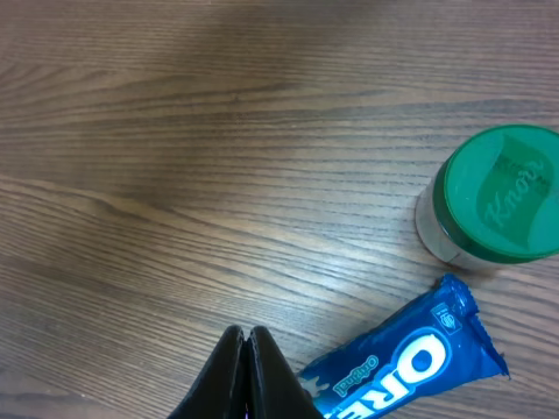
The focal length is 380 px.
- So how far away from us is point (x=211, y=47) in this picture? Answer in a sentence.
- I'd estimate 334 mm.
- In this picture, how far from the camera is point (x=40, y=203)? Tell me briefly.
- 331 mm from the camera.
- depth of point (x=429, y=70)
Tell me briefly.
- 295 mm from the camera.
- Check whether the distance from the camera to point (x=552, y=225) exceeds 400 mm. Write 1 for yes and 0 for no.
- 0
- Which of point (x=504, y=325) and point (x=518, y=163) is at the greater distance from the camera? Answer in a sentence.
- Point (x=504, y=325) is further away.
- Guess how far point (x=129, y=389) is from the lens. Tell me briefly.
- Approximately 280 mm.
